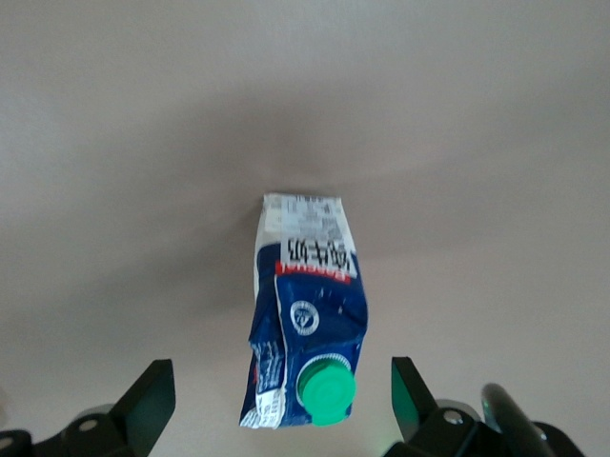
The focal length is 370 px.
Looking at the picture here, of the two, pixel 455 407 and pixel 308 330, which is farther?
pixel 308 330

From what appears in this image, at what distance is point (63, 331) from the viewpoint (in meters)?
0.42

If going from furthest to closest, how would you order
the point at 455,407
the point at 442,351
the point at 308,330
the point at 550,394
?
the point at 550,394 → the point at 442,351 → the point at 308,330 → the point at 455,407

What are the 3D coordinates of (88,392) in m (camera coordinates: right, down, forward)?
(-0.275, 0.204, 0.458)

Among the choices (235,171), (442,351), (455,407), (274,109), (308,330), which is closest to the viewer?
(455,407)

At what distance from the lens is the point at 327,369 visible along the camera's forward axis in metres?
0.19

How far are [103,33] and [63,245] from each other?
8.18 inches

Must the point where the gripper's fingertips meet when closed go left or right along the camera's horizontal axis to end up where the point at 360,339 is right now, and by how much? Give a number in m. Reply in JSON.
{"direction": "right", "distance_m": 0.040}

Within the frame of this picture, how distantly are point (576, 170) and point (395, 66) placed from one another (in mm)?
211

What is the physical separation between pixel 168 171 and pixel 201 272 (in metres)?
0.11

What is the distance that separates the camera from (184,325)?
42.0 cm

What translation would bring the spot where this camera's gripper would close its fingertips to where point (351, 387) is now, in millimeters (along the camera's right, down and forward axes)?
(34, 24, 32)

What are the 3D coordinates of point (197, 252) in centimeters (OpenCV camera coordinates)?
(-11.3, 2.4, 38.1)

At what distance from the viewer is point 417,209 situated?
0.37m

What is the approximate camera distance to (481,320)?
0.43 metres

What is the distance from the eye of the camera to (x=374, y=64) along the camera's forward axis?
12.26 inches

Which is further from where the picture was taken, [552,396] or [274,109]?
[552,396]

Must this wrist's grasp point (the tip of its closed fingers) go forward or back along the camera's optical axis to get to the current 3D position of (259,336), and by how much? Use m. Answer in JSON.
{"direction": "forward", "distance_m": 0.024}

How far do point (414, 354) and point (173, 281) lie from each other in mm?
297

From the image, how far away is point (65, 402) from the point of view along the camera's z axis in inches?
18.25

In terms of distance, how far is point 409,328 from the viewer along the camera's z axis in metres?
0.43

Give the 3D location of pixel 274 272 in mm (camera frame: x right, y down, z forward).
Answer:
(-20, 25, 220)

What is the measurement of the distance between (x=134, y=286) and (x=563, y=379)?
1.801 feet

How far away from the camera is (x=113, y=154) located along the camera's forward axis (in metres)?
0.34

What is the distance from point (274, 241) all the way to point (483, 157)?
22.4 cm

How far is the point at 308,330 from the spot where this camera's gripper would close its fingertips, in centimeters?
3.3

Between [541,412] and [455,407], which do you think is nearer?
[455,407]
